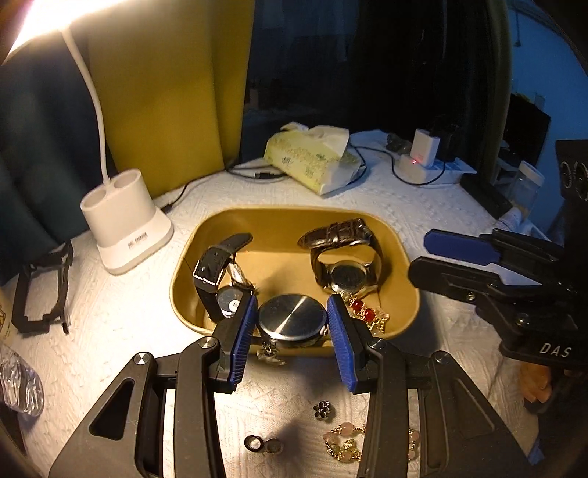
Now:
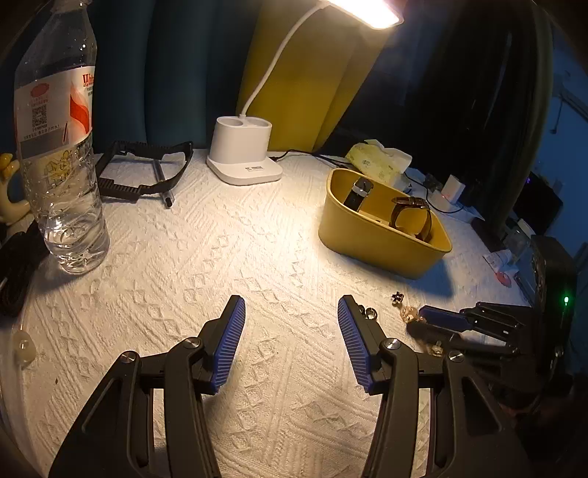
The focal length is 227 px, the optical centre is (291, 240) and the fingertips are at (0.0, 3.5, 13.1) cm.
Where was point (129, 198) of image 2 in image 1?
[42, 329]
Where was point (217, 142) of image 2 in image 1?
[91, 227]
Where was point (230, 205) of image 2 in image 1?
[114, 310]
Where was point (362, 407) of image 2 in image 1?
out of view
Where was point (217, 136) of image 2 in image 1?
[88, 220]
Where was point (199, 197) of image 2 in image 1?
[88, 308]
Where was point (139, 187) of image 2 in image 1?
[43, 318]
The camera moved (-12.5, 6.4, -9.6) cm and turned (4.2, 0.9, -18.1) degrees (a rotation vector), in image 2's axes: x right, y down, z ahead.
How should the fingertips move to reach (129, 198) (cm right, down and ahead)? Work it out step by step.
In image 1: (42, 329)
Lens distortion: too large to triangulate
Depth ~ 20.2 cm
Right of the camera ~ -18.0 cm
Down from the camera ~ -4.6 cm
Offset = (right, down, depth) - fingertips = (-18.0, -4.6, 20.2) - (0.0, 3.5, 13.1) = (-18.0, -8.1, 7.1) cm
Would the fingertips close on that exact spot? no
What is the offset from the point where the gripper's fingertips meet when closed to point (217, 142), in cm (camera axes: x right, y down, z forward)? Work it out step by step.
In image 1: (91, 227)
Lens distortion: too large to triangulate
Depth ~ 28.8 cm
Right of the camera ~ -10.5 cm
Down from the camera ~ -13.7 cm
Offset = (right, down, depth) - fingertips = (-10.5, -13.7, 28.8) - (0.0, 3.5, 13.1) = (-10.5, -17.2, 15.7) cm
Would the fingertips close on that exact spot? no
